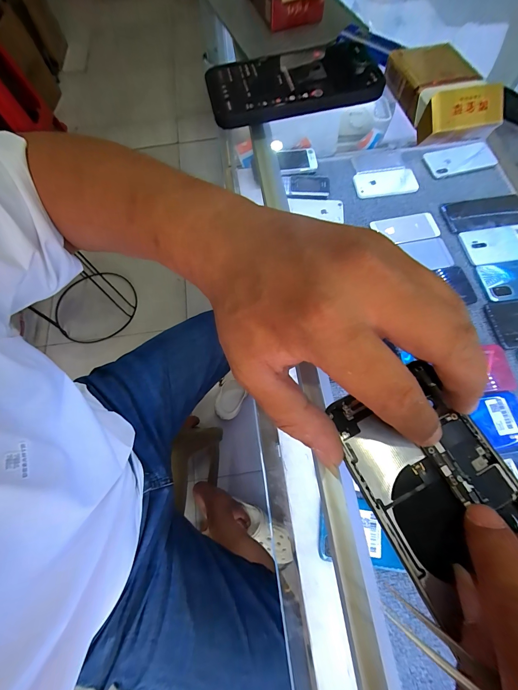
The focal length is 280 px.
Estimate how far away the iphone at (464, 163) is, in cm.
58.9
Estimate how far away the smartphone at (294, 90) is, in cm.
24.9
